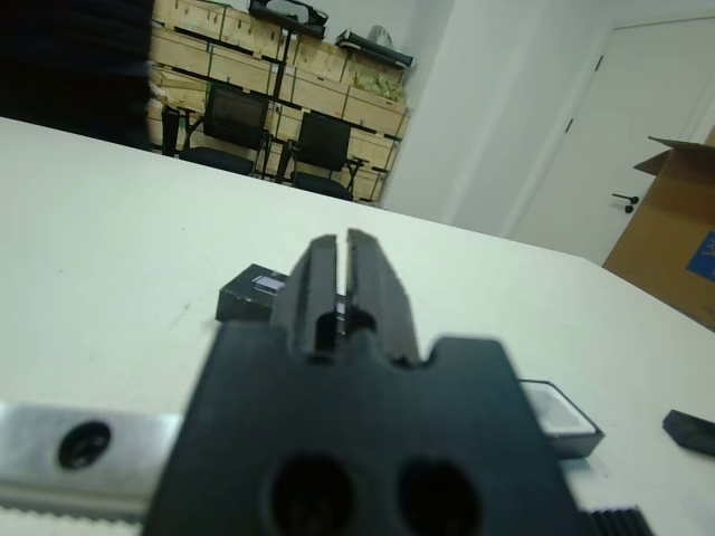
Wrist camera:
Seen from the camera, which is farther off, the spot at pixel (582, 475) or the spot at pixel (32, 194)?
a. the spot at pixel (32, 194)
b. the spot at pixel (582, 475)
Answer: a
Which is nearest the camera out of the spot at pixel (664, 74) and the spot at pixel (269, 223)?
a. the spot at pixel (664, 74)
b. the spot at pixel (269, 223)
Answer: b
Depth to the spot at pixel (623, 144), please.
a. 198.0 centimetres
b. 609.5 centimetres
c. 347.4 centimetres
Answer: a
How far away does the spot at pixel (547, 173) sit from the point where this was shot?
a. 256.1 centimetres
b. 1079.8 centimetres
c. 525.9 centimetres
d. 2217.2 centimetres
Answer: a
